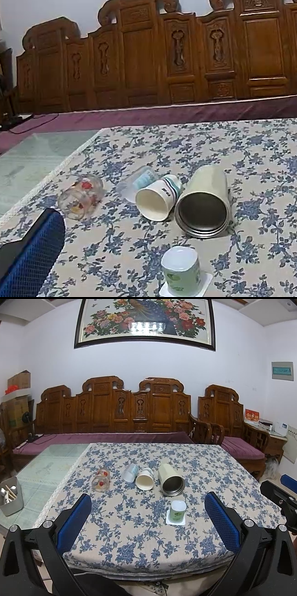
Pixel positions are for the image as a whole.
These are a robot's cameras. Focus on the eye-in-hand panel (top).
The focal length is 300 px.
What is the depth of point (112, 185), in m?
0.700
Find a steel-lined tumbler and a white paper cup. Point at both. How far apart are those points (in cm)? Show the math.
Steel-lined tumbler: pixel (205, 202), depth ≈ 49.7 cm
White paper cup: pixel (157, 194), depth ≈ 53.6 cm
Offset across the image ≈ 8.6 cm
Depth offset = 53.6 - 49.7 = 3.9 cm
Distance = sqrt(offset across the image^2 + depth offset^2) = sqrt(8.6^2 + 3.9^2) = 9.4 cm
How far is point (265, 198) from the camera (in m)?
0.562
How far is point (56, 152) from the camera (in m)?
0.959
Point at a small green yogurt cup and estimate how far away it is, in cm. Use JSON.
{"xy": [181, 270], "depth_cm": 35.0}
